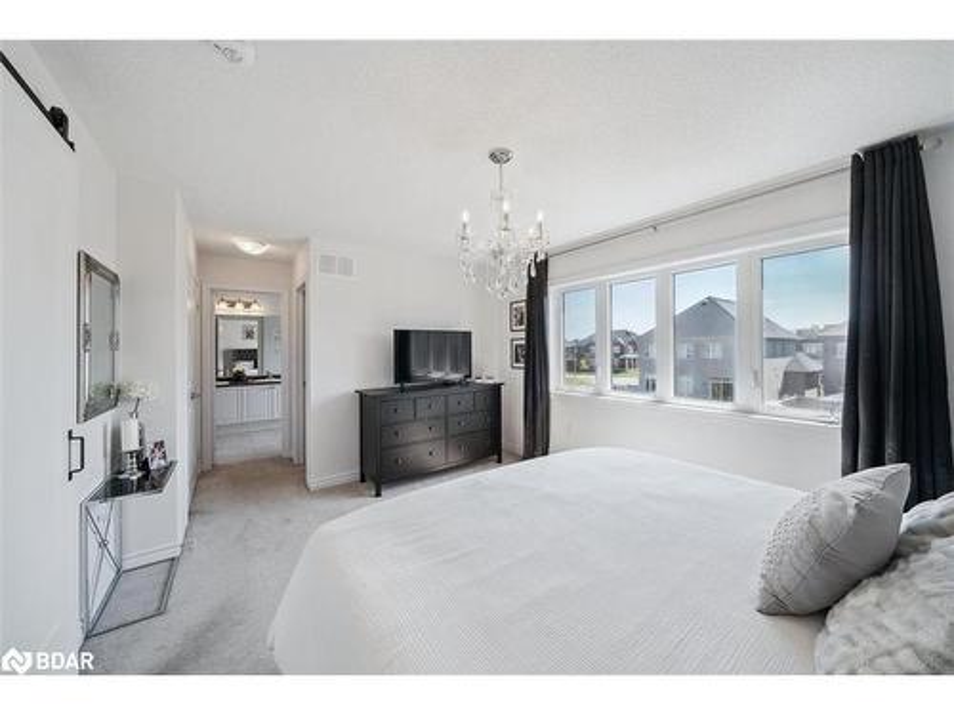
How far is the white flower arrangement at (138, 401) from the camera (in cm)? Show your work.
Edges: (139, 380), (139, 418)
Real size ≈ 21.5 cm
Size in the image = 418 − 380 = 38 px
Focal length ≈ 370 px
Distance from the camera = focal length × real size / size in the image = 370 × 21.5 / 38 = 209.3 cm
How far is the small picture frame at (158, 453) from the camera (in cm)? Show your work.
Edges: (158, 439), (158, 469)
Real size ≈ 17.8 cm
Size in the image = 469 − 439 = 30 px
Distance from the camera = focal length × real size / size in the image = 370 × 17.8 / 30 = 219.5 cm
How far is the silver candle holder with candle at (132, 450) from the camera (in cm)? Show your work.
Edges: (131, 415), (131, 477)
Real size ≈ 34.3 cm
Size in the image = 477 − 415 = 62 px
Distance from the camera = focal length × real size / size in the image = 370 × 34.3 / 62 = 204.7 cm
